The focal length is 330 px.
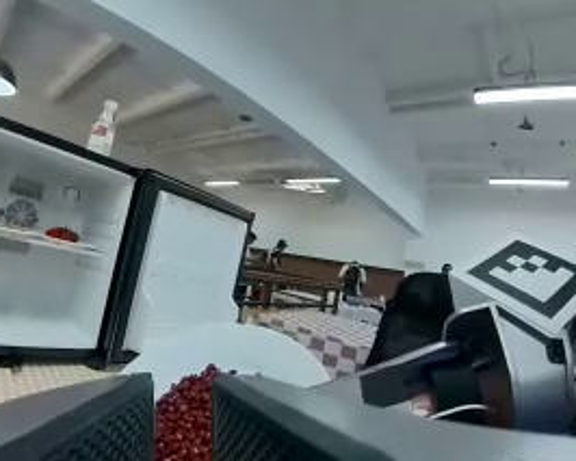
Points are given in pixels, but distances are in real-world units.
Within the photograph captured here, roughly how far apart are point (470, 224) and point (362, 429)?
6.97 metres

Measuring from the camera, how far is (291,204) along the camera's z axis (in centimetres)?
606.8

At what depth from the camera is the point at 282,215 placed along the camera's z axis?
19.651ft

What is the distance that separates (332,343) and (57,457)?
186.0cm

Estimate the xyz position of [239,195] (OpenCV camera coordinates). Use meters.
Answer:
(-0.843, -0.614, 5.771)

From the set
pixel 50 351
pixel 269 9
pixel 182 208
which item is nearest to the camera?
pixel 50 351

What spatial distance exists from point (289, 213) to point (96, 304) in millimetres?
5401

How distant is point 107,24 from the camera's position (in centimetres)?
137.7

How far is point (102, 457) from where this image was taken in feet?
0.23

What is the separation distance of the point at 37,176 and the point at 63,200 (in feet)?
0.32

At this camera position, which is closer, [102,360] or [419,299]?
[102,360]

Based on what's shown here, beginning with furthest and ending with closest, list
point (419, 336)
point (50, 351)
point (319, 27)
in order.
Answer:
point (319, 27), point (419, 336), point (50, 351)

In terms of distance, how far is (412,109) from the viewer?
432.7cm

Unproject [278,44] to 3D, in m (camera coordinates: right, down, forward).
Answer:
(-0.011, -1.491, 2.453)

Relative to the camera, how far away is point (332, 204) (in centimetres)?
630.2

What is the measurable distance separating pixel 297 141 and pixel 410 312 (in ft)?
6.42

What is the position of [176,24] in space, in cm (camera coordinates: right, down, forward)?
(-59.0, -122.5, 164.0)

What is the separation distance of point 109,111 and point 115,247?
0.42 metres

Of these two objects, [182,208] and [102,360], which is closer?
[102,360]

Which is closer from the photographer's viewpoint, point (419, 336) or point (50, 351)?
point (50, 351)

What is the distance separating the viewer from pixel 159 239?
724mm

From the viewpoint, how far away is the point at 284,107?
8.391 feet

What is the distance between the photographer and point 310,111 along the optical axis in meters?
2.88
